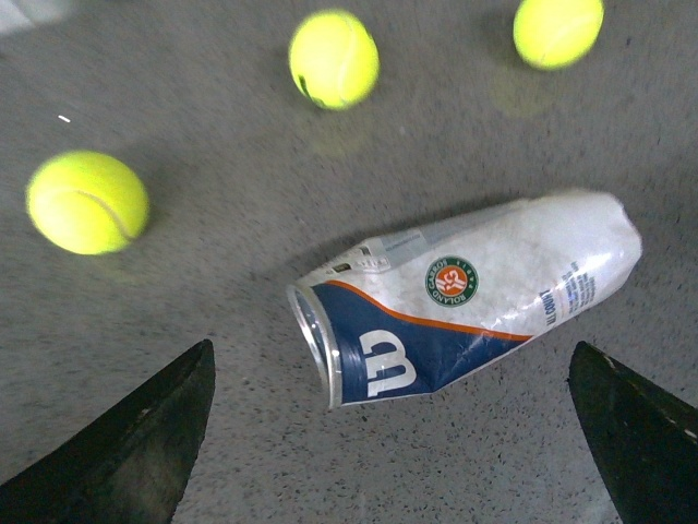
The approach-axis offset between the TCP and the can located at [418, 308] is 0.122 metres.
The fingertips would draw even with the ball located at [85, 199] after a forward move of 0.173 metres.
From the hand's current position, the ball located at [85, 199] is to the left.
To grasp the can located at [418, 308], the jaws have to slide right.
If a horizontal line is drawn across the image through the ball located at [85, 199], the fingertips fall below it.
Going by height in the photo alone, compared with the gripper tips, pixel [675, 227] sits higher.
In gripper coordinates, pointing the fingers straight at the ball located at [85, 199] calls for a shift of 0.170 metres left and 0.026 metres down.
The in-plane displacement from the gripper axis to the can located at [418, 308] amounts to 0.030 metres right and 0.072 metres down.
